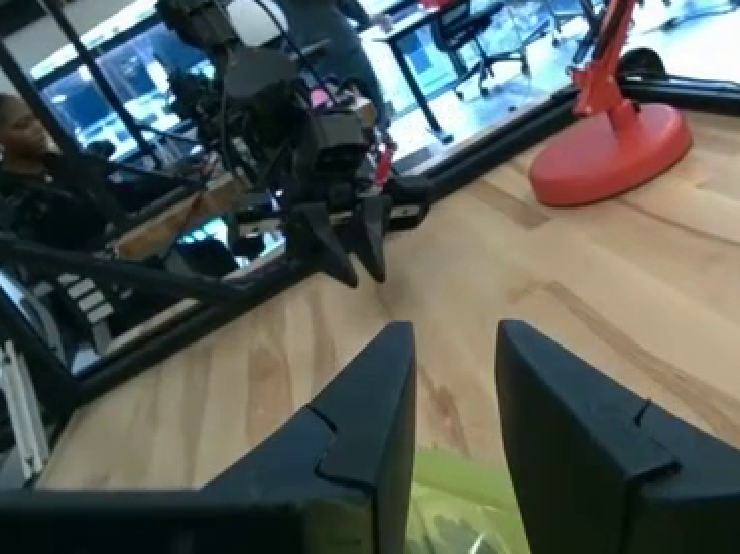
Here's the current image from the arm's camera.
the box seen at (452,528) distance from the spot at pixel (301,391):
238 mm.
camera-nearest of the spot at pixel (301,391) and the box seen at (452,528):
The box seen at (452,528).
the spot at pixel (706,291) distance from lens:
381 mm.
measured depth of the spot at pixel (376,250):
551 mm.
